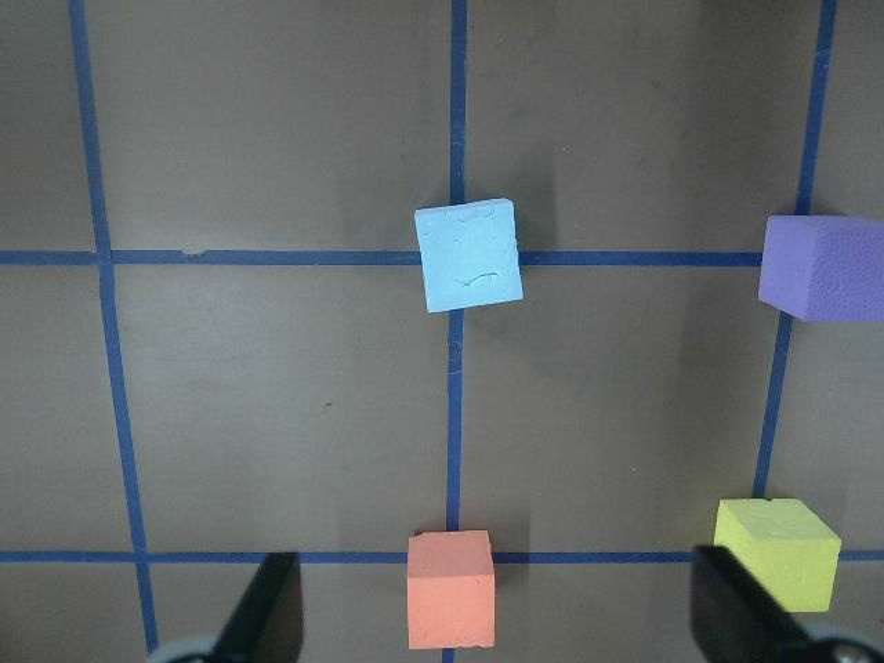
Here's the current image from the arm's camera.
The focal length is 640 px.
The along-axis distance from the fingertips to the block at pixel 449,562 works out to 292 millimetres.
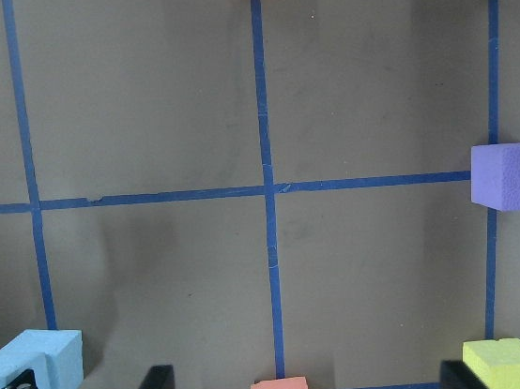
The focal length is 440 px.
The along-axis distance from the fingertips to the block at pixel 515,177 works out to 250 millimetres.
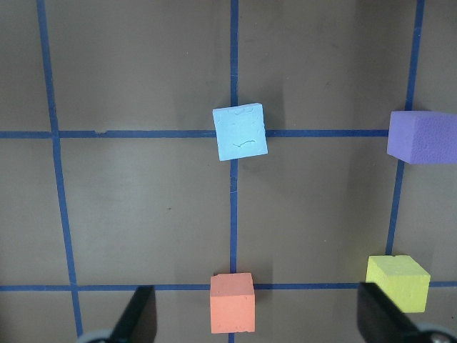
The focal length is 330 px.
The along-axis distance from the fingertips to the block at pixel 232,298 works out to 283 millimetres.
